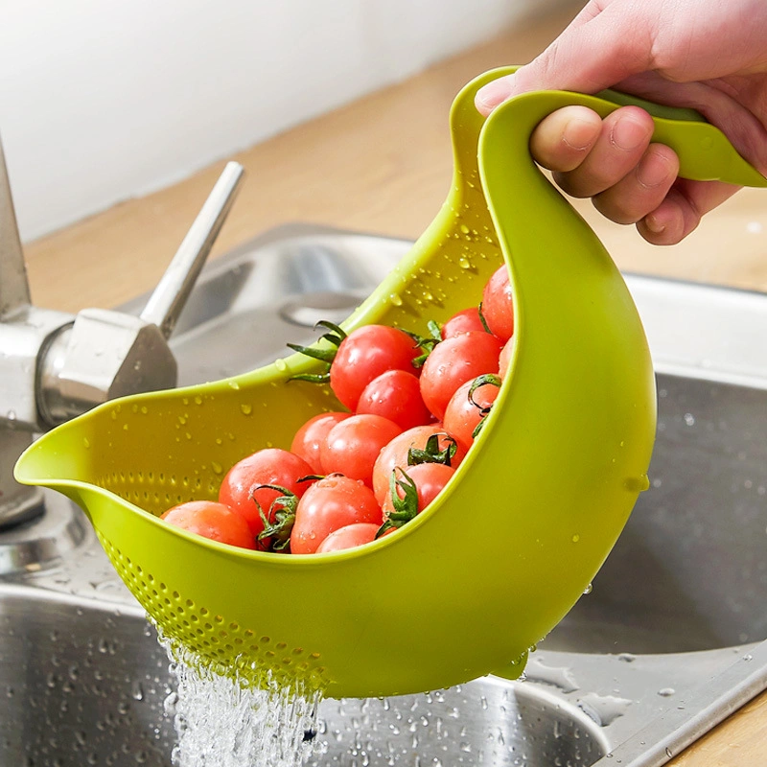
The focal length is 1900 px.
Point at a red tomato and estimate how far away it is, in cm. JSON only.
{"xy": [262, 476], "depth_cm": 62.4}
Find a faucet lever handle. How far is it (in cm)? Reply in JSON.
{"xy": [192, 254], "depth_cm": 78.1}
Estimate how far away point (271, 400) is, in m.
0.673
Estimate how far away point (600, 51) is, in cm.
58.8
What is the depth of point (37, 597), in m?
0.764
